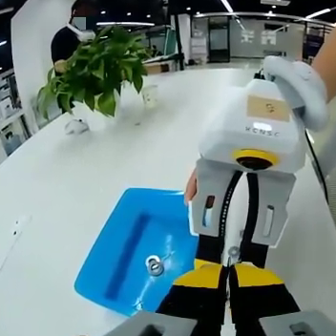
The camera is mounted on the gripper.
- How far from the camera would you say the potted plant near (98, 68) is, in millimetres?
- Looks like 478mm.
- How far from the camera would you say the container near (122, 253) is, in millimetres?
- Looks like 254mm.
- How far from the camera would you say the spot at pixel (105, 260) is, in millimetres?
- Looks like 225mm.
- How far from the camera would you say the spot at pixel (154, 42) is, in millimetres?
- Looks like 5359mm.
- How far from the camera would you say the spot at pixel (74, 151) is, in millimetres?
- Looks like 591mm.
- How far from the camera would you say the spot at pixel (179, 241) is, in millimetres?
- Looks like 258mm.
